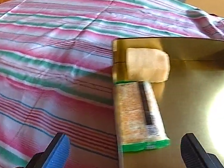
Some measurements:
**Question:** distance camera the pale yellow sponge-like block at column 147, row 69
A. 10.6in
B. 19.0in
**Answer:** A

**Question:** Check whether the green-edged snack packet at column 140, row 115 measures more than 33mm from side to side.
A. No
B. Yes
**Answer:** B

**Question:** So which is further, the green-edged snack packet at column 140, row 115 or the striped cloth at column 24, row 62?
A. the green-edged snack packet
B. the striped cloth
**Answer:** B

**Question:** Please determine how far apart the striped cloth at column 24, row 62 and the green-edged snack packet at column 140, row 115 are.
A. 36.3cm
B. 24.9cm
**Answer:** B

